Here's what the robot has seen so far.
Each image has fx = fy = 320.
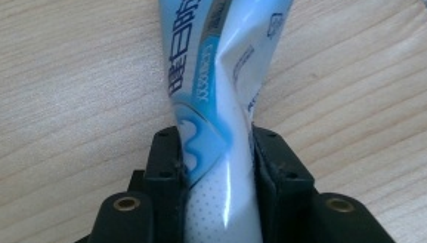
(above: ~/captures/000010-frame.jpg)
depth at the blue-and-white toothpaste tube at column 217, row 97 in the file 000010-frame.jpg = 8 centimeters
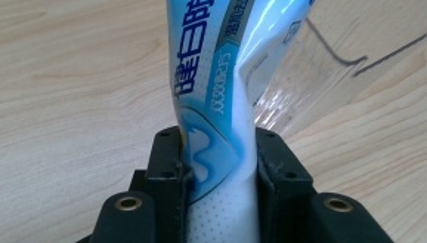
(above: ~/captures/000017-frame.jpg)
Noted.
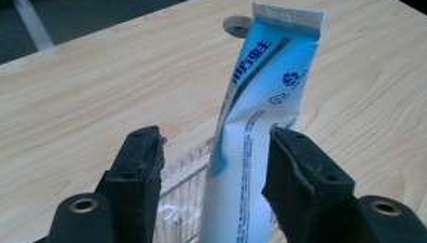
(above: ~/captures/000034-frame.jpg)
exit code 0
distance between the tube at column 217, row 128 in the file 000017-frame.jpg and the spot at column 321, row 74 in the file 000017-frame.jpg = 8 centimeters
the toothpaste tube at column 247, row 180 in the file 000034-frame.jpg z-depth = 15 centimeters
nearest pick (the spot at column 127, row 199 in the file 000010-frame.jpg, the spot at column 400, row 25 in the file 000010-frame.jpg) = the spot at column 127, row 199 in the file 000010-frame.jpg
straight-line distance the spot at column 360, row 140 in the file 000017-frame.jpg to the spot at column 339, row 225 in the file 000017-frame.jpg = 21 centimeters
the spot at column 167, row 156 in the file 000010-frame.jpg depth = 9 centimeters
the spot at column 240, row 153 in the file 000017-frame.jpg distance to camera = 8 centimeters
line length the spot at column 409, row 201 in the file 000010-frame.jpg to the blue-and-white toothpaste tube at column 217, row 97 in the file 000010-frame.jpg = 9 centimeters
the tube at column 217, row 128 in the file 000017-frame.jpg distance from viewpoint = 8 centimeters
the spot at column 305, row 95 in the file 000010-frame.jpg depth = 13 centimeters
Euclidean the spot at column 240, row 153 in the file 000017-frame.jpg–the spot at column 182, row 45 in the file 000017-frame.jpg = 3 centimeters
